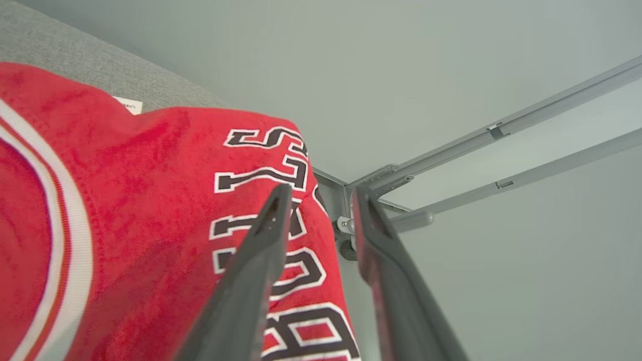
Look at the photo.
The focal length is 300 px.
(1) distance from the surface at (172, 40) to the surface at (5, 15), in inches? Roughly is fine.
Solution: around 13 in
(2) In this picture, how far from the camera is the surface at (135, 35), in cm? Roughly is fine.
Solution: around 45 cm
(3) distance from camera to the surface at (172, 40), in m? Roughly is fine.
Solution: around 0.46 m
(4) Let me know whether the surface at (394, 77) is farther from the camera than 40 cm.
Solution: yes
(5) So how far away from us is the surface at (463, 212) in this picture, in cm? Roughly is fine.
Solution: around 81 cm
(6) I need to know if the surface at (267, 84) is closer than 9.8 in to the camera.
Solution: no
